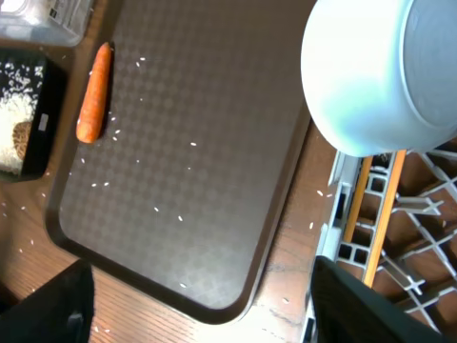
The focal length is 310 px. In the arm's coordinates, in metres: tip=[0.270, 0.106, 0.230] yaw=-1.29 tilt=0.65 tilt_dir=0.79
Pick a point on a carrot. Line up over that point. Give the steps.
Carrot: at (95, 98)
Where the gripper would land: (287, 232)
Offset right in the image ≈ -0.232 m
Offset up in the image ≈ 0.164 m
Image right, in the arm's axes = (cos(yaw), sin(yaw)) = (cos(-1.29), sin(-1.29)) = (0.277, -0.961)
Image up, in the arm's axes = (-sin(yaw), cos(yaw)) = (0.961, 0.277)
Move = offset right × image right + offset up × image up = -0.232 × (0.277, -0.961) + 0.164 × (0.961, 0.277) = (0.093, 0.268) m
New position = tip + move = (0.270, 0.106) + (0.093, 0.268) = (0.363, 0.374) m
Length of the move = √(0.093² + 0.268²) = 0.284 m
Already lined up (within 0.02 m)? 0.284 ≥ 0.02, so no
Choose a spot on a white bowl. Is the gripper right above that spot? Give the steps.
White bowl: at (393, 51)
Where the gripper would land: (287, 232)
Offset right in the image ≈ 0.071 m
Offset up in the image ≈ 0.101 m
Image right, in the arm's axes = (cos(yaw), sin(yaw)) = (cos(-1.29), sin(-1.29)) = (0.277, -0.961)
Image up, in the arm's axes = (-sin(yaw), cos(yaw)) = (0.961, 0.277)
Move = offset right × image right + offset up × image up = 0.071 × (0.277, -0.961) + 0.101 × (0.961, 0.277) = (0.117, -0.040) m
New position = tip + move = (0.270, 0.106) + (0.117, -0.040) = (0.387, 0.066) m
Length of the move = √(0.117² + (-0.040)²) = 0.124 m
Lined up (within 0.02 m)? 0.124 ≥ 0.02, so no
